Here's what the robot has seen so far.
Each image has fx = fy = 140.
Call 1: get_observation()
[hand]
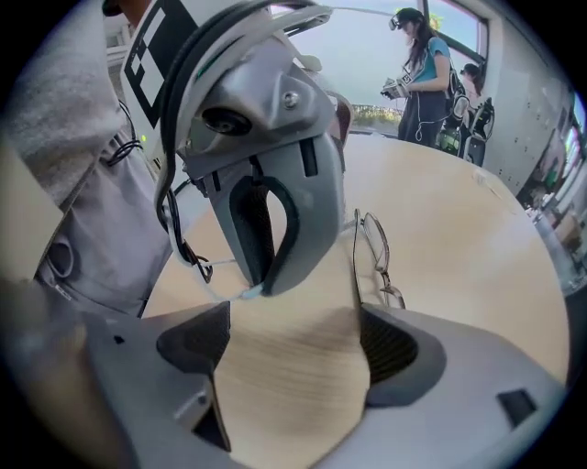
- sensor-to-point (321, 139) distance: 0.07 metres
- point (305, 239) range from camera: 0.10 metres
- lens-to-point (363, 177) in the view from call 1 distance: 0.23 metres
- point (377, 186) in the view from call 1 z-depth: 0.21 metres
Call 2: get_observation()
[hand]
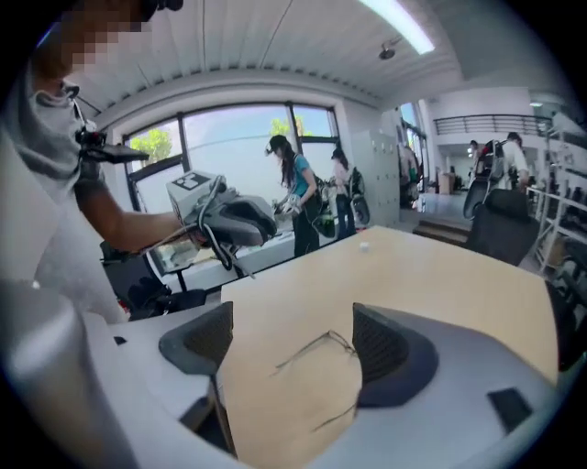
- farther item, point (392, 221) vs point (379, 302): point (392, 221)
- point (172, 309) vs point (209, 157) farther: point (209, 157)
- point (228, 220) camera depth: 0.17 metres
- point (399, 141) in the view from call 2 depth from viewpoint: 2.57 metres
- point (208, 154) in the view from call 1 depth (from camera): 0.09 metres
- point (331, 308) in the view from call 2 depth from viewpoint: 0.36 metres
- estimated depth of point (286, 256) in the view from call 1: 0.11 metres
